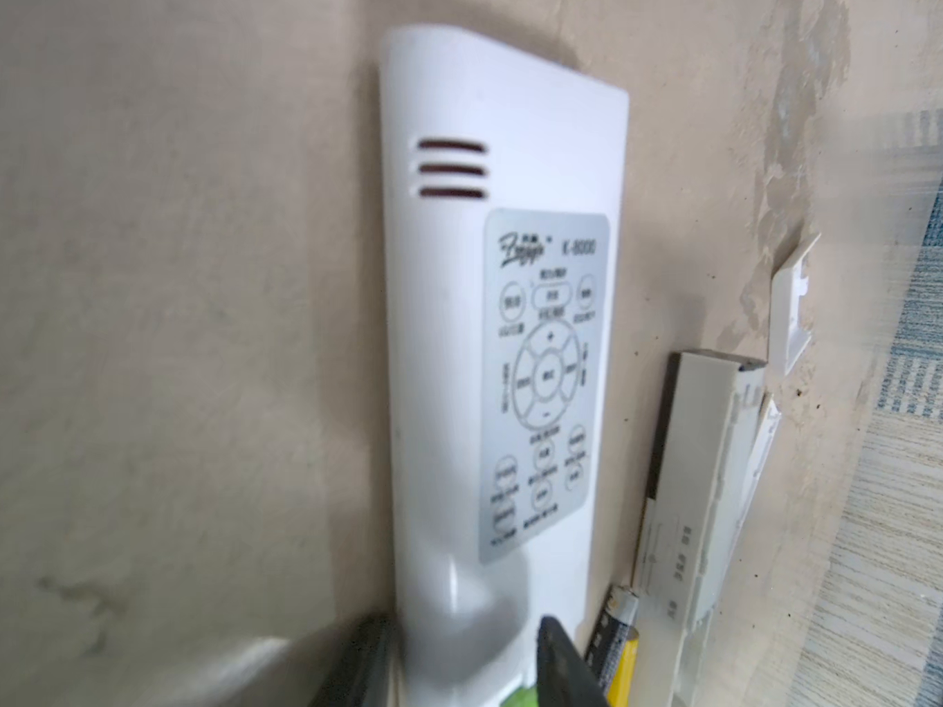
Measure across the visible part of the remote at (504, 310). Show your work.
True span ≈ 11.9 cm
Opposite edges: (504, 45), (504, 699)
Span in the image = 699 - 45 = 654 px
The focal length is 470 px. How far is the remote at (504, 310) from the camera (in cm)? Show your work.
Distance from the camera = focal length * true span / span in the image = 470 * 11.9 / 654 = 8.6 cm
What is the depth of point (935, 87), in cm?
40.2
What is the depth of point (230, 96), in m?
0.061
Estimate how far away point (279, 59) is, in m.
0.064
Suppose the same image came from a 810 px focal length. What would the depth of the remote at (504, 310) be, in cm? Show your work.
Distance from the camera = focal length * true span / span in the image = 810 * 11.9 / 654 = 14.7 cm
